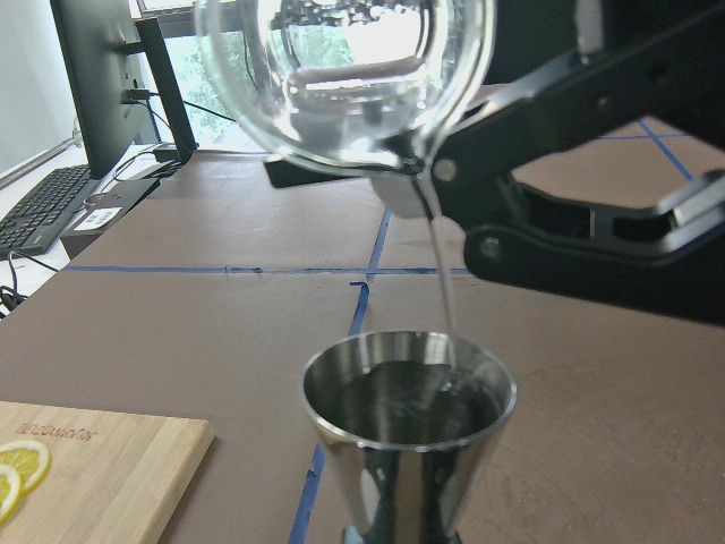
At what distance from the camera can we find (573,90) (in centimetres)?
9.5

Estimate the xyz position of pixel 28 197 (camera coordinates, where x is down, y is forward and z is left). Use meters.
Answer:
(-0.167, 1.132, 0.720)

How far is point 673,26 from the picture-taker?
0.09 m

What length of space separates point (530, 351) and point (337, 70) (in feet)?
1.29

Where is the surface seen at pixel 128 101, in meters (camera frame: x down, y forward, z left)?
(-0.325, 0.986, 0.439)

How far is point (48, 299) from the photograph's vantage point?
0.60m

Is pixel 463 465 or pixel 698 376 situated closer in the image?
pixel 463 465

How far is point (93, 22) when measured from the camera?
832mm

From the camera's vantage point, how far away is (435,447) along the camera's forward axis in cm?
13.2

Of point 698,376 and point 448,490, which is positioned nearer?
point 448,490

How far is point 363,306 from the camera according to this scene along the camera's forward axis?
1.748 ft

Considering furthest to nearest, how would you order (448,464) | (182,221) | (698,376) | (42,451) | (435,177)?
(182,221) > (698,376) > (42,451) > (448,464) > (435,177)

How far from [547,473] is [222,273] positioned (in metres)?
0.41

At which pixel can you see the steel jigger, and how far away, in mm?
[408,455], 132 mm

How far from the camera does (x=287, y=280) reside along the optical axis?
23.18 inches

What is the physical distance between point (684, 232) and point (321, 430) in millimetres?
99

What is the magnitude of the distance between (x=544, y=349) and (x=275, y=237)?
0.37m

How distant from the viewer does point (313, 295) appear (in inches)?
22.03
